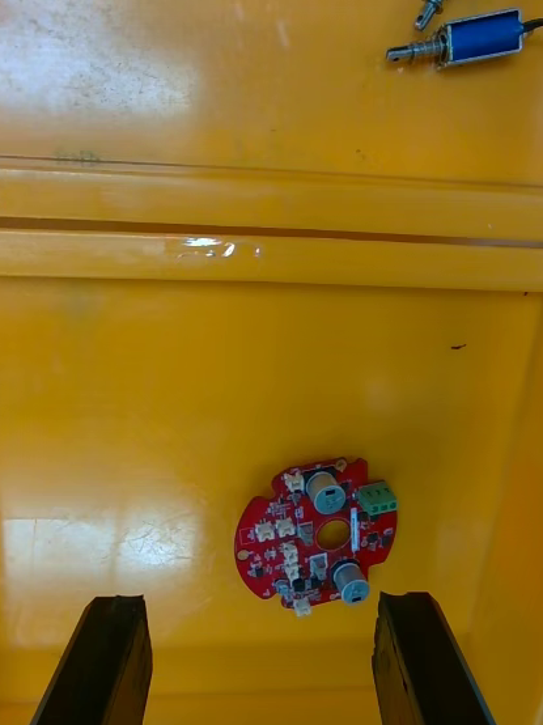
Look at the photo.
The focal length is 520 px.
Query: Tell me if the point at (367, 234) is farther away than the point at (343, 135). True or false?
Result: False
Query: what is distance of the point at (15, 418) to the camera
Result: 0.245 m
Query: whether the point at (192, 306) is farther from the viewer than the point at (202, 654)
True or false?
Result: False
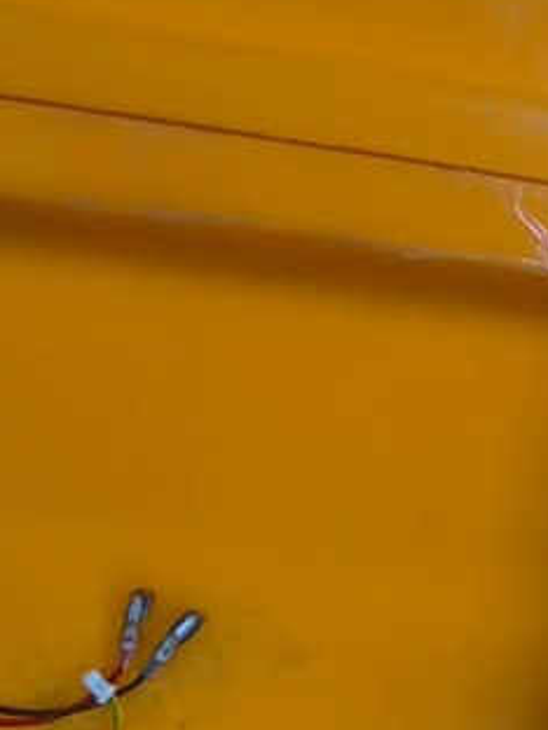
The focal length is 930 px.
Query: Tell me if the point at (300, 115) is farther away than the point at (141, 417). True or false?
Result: False
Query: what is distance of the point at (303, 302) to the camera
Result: 0.237 m
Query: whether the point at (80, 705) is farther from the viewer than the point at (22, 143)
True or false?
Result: True
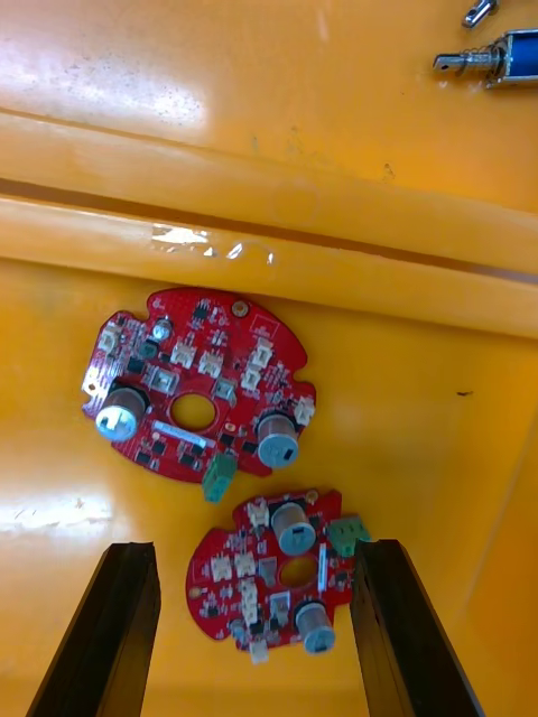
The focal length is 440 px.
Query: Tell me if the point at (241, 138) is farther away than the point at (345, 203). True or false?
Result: True
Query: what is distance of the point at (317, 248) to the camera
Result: 0.126 m
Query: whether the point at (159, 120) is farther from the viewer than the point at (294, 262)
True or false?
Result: True
